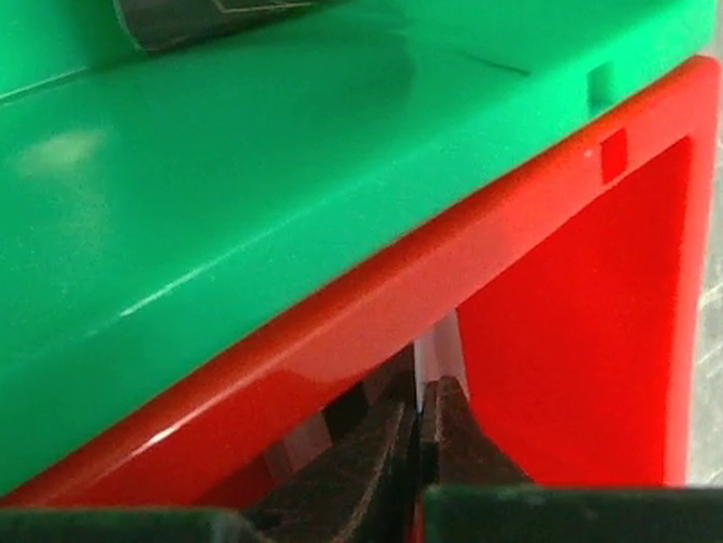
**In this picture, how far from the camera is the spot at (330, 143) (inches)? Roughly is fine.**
About 3 inches.

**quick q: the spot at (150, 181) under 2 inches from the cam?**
No.

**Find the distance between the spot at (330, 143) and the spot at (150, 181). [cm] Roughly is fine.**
About 2 centimetres.

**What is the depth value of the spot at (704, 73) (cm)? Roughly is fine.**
About 11 centimetres.

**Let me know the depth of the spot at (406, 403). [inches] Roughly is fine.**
About 5 inches.

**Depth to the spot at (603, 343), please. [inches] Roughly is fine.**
About 6 inches.

